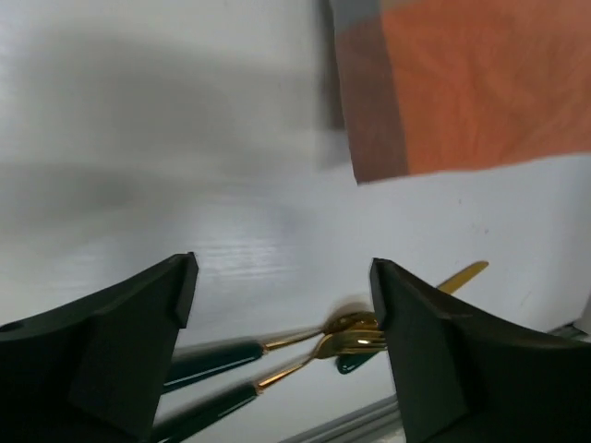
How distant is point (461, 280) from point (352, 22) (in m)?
0.273

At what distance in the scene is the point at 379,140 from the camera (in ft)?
0.547

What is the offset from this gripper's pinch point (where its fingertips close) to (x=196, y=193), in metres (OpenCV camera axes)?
(-0.044, -0.033, 0.033)

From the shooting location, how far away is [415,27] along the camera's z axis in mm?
148

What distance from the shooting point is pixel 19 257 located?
0.151 metres

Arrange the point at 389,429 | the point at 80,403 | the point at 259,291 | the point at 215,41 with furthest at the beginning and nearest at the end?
1. the point at 389,429
2. the point at 259,291
3. the point at 215,41
4. the point at 80,403

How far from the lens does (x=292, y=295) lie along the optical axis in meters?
0.240

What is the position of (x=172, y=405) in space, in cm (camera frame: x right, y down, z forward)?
(-7.5, 11.0, 21.9)

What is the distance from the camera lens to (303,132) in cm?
20.2

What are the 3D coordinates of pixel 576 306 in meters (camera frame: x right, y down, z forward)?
(0.441, 0.128, 0.562)

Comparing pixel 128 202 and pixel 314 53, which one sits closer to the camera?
pixel 128 202

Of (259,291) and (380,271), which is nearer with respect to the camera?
(380,271)

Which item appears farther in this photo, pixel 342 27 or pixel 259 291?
pixel 259 291

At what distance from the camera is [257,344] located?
234 mm

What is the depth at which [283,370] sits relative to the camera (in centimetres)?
25.9

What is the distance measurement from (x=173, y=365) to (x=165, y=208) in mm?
92

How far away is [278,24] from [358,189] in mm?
111

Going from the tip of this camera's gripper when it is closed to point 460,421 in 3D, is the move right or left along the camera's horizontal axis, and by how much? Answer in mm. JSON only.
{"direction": "right", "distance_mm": 41}

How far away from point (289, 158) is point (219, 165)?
0.041 m

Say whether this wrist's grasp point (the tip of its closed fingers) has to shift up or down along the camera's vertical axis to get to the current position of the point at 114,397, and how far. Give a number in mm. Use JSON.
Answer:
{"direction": "down", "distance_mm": 28}

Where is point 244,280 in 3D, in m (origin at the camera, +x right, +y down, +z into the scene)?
(-0.031, 0.033, 0.216)

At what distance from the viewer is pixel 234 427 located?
25.2cm

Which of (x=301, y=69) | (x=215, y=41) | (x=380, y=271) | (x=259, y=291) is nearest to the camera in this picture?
(x=380, y=271)

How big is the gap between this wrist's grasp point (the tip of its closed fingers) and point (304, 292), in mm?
101

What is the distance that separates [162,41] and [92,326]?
0.123 metres

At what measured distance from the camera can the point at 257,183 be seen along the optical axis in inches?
7.81

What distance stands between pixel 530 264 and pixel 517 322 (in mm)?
87
